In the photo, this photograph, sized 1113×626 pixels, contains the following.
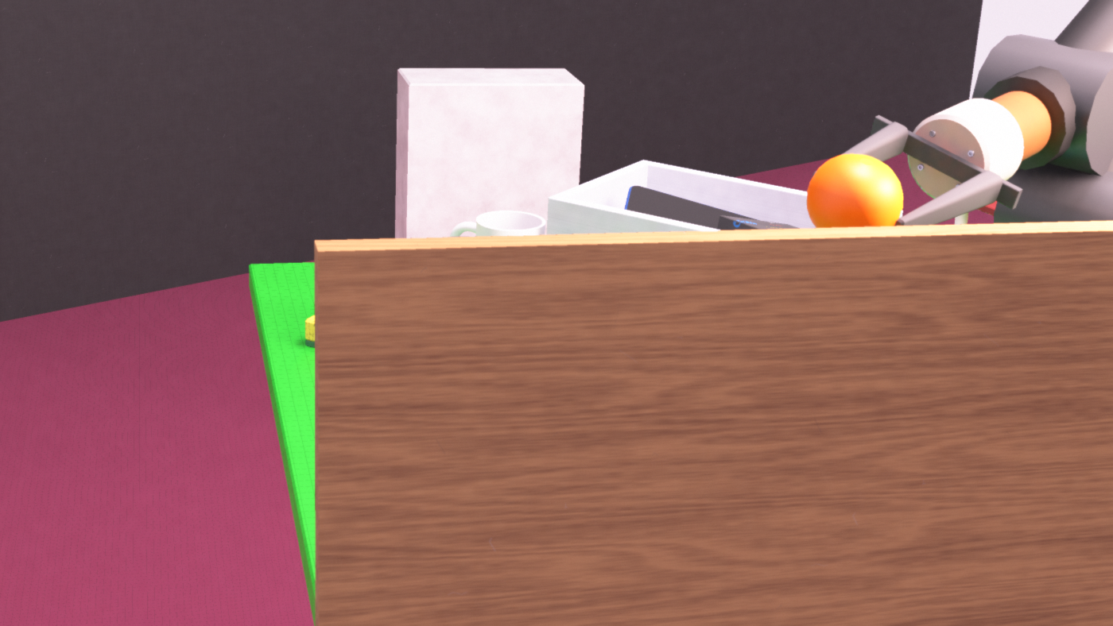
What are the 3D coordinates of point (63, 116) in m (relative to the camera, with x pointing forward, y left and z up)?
(4.087, 1.256, 0.501)

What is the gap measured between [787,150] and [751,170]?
199 mm

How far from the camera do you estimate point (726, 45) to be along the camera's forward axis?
564.5cm

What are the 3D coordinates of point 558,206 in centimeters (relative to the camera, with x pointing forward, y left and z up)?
(160.6, -0.2, 10.7)

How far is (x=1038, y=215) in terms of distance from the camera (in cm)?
132.0

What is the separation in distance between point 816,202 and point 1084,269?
186 millimetres

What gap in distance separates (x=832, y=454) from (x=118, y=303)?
3.57 m

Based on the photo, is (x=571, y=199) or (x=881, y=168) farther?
(x=571, y=199)

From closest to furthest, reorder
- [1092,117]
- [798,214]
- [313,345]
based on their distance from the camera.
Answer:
[1092,117] < [313,345] < [798,214]

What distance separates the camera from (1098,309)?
101.5cm

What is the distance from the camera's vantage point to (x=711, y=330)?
95.4 centimetres

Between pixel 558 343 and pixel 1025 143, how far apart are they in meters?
0.49

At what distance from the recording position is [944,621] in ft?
3.52

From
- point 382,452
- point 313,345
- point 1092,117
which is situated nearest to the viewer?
point 382,452

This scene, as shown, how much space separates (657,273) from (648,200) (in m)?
0.72

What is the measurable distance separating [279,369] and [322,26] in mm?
3195

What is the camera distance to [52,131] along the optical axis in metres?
4.08

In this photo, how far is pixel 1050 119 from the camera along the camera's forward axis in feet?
4.15

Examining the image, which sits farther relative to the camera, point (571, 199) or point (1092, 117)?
point (571, 199)

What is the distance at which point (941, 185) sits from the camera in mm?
1212

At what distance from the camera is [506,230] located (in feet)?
5.30

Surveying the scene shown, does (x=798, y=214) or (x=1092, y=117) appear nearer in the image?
(x=1092, y=117)

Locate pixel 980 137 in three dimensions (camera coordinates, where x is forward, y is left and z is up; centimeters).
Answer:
(118.0, -31.2, 12.9)
